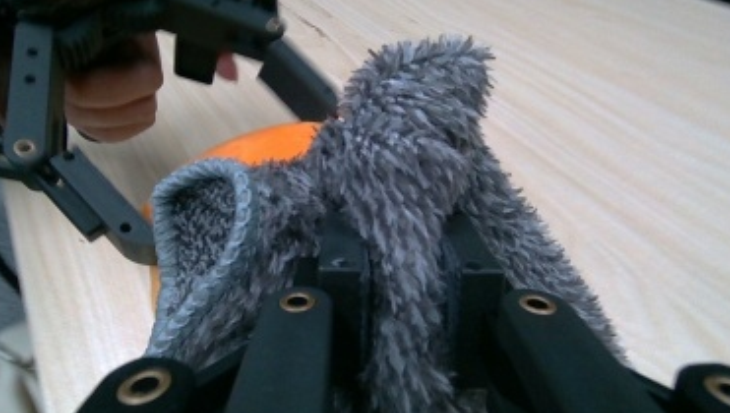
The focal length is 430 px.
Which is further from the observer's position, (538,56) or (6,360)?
(538,56)

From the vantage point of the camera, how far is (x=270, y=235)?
0.287 ft

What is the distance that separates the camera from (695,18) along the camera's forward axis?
0.399m

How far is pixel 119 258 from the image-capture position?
0.222 metres

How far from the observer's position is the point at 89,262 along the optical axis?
22.0 centimetres

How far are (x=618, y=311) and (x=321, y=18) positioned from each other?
34.1 centimetres

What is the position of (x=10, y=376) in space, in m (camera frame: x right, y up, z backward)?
(-0.224, -0.108, -0.262)

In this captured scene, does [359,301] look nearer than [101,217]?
Yes

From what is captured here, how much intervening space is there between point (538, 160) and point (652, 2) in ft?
0.926

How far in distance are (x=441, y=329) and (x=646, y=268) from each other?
0.193m

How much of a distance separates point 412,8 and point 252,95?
19.4 cm

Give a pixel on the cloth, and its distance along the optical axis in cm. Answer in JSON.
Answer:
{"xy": [416, 115], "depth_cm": 8.2}

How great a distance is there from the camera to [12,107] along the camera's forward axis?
0.120 m

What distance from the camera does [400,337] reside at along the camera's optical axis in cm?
7.4

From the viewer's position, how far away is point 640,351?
7.55 inches

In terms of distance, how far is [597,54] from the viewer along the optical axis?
1.174ft

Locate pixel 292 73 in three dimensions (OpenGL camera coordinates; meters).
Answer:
(-0.031, 0.055, -0.177)
